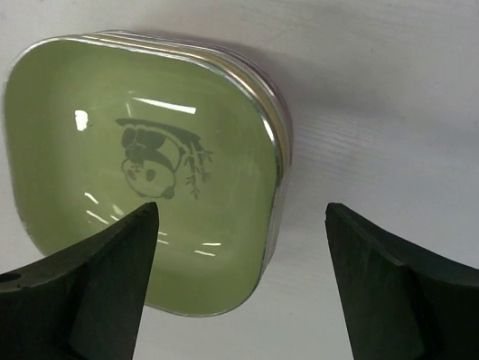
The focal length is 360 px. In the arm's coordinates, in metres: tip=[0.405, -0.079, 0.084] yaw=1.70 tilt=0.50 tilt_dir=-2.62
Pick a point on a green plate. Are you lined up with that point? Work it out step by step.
Green plate: at (141, 181)
Where the gripper would land: (261, 160)
Error right in the picture ≈ -0.080 m
Error up in the picture ≈ -0.024 m
Picture right, in the arm's axes = (cos(yaw), sin(yaw)) = (cos(1.70), sin(1.70)) = (-0.129, 0.992)
Picture up, in the arm's axes = (-sin(yaw), cos(yaw)) = (-0.992, -0.129)
Move = error right × picture right + error up × picture up = -0.080 × (-0.129, 0.992) + (-0.024) × (-0.992, -0.129) = (0.034, -0.076) m
New position = tip + move = (0.405, -0.079) + (0.034, -0.076) = (0.439, -0.155) m
Length of the move = √(0.034² + (-0.076)²) = 0.083 m
Lined up (within 0.02 m)? 0.083 ≥ 0.02, so no
